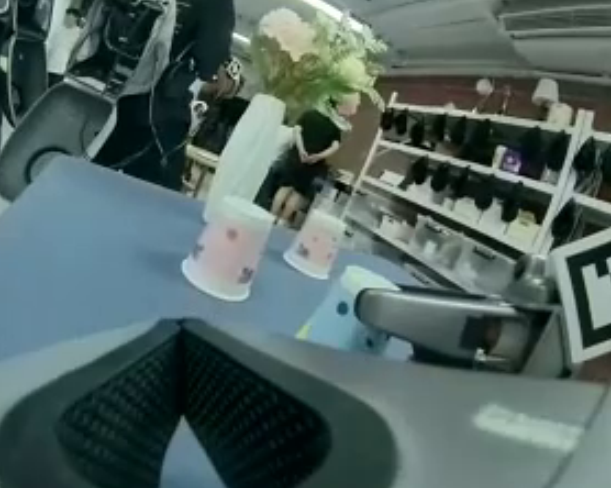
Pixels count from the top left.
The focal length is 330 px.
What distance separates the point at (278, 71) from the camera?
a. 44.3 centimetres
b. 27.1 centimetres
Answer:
a
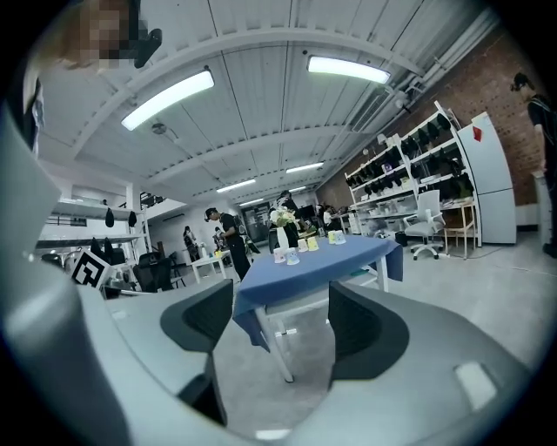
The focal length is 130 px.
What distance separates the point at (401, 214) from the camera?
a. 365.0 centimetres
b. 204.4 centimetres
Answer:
b
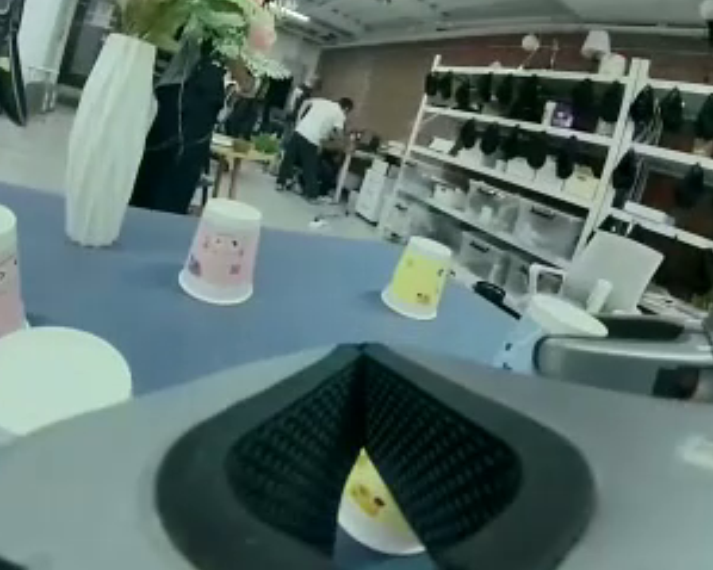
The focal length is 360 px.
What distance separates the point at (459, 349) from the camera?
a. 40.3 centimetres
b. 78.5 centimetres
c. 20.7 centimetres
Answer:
a
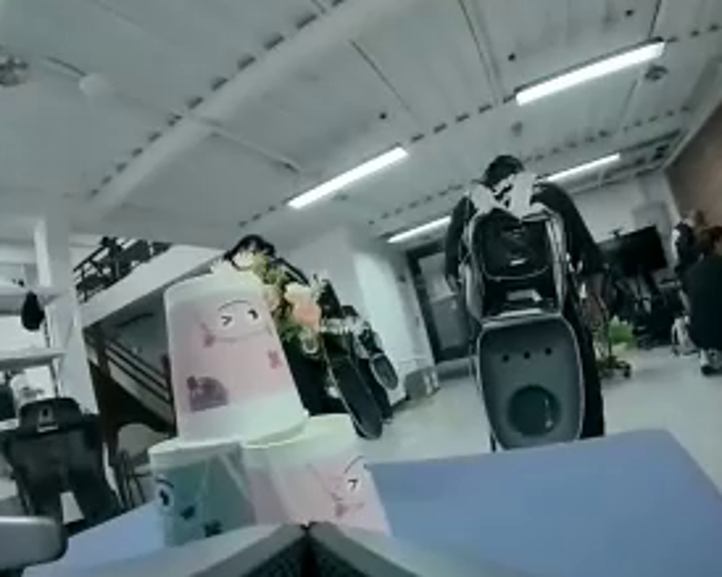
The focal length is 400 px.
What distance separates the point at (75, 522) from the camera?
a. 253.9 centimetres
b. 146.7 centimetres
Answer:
b
